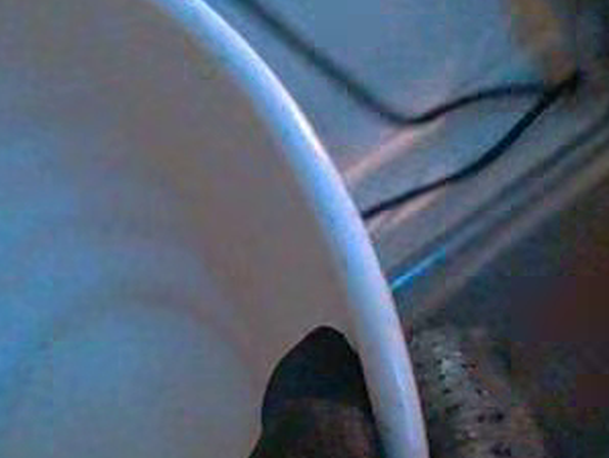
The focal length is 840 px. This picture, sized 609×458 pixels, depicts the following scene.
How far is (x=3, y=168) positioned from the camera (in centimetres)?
14.4

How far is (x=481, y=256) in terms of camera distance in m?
0.381

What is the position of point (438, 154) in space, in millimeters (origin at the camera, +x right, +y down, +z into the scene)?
(73, -39, 453)

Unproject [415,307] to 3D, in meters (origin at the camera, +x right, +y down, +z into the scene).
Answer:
(0.050, 0.036, 0.372)

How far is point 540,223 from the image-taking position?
0.387 metres

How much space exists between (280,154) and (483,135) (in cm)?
39.3

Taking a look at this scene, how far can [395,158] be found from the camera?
45.2cm

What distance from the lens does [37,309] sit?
0.154m

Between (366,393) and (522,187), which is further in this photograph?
(522,187)

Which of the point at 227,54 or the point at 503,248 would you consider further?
the point at 503,248

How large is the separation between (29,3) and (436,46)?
0.362 m

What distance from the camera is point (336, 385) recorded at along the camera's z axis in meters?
0.074

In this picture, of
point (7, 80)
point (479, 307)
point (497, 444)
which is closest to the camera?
point (497, 444)

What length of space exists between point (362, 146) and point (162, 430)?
12.67 inches

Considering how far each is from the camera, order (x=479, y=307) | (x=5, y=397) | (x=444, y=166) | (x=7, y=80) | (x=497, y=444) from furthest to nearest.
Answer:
1. (x=444, y=166)
2. (x=479, y=307)
3. (x=5, y=397)
4. (x=7, y=80)
5. (x=497, y=444)

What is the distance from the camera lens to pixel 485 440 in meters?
0.067

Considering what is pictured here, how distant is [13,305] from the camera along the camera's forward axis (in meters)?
0.155

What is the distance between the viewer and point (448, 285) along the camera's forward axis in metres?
0.375

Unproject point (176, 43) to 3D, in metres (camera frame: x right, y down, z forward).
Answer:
(-0.013, -0.019, 0.089)

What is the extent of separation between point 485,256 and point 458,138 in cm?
9.5

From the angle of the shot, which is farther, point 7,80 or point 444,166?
point 444,166

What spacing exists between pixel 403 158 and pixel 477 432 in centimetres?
39.0

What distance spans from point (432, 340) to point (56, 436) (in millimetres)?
98
